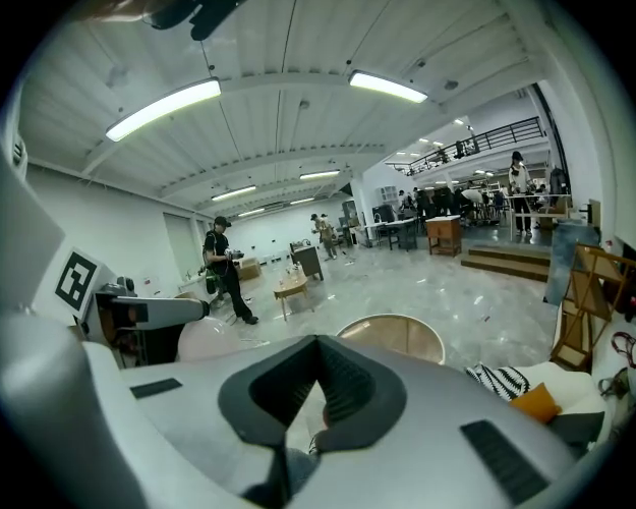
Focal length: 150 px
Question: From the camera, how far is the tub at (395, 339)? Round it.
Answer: 3 ft

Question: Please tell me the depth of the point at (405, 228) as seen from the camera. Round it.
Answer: 12 ft

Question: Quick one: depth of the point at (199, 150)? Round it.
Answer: 6 ft

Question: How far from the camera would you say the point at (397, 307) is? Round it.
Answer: 5 ft

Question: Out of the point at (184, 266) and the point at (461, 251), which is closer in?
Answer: the point at (461, 251)

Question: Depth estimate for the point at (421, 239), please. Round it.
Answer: 11 ft

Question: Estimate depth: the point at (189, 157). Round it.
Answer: 6 ft

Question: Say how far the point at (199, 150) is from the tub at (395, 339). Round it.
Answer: 11 ft

